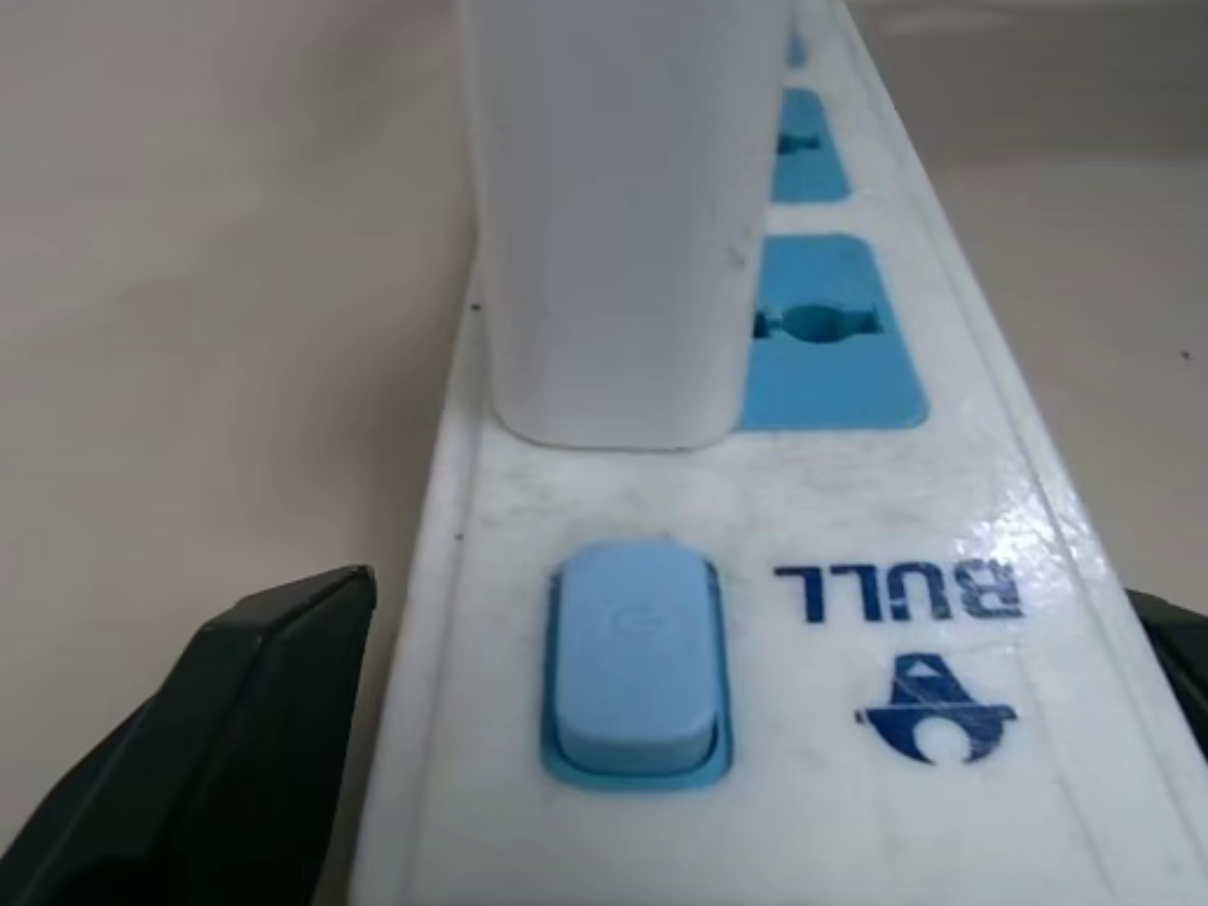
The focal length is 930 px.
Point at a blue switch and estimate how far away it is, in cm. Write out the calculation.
Location: (637, 698)
Edge pixels: (546, 664), (724, 664)
Size in the image = 724 - 546 = 178 px
True size ~ 1.3 cm
Distance from the camera = focal length * true size / size in the image = 930 * 1.3 / 178 = 6.8 cm
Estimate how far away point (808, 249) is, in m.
0.11
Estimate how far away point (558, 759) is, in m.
0.07
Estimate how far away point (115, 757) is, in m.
0.06
